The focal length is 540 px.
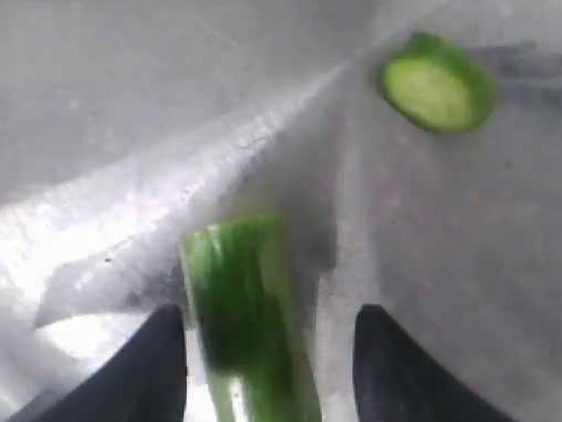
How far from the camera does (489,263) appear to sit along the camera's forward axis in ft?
0.479

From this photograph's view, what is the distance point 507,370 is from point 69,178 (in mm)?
123

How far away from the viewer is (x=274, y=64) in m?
0.136

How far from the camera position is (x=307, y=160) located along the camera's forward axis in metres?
0.139

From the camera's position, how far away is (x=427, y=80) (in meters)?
0.126

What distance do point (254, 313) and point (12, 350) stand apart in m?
0.067

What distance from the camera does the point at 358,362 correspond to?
0.114 m

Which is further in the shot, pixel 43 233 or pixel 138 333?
pixel 43 233

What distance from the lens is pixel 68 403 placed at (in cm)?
7.9

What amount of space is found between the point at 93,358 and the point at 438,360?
9.0 centimetres

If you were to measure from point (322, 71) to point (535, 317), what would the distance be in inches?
3.36

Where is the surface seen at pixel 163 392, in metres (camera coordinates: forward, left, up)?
(0.096, 0.020, -0.032)

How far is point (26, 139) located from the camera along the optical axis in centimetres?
13.2

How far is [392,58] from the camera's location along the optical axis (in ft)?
0.435

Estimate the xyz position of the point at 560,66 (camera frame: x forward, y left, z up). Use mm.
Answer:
(141, -70, 37)

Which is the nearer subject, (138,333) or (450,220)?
(138,333)

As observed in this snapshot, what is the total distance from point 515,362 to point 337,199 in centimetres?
6.4

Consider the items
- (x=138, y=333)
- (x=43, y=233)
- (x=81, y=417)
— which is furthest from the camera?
(x=43, y=233)

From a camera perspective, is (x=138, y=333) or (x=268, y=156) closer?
(x=138, y=333)

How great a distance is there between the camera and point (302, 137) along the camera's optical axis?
0.455 ft

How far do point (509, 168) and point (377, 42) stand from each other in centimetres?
4.7

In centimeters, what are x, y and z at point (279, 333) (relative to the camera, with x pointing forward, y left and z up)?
(11.8, 0.0, -2.6)

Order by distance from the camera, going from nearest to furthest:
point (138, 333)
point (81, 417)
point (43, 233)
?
point (81, 417)
point (138, 333)
point (43, 233)
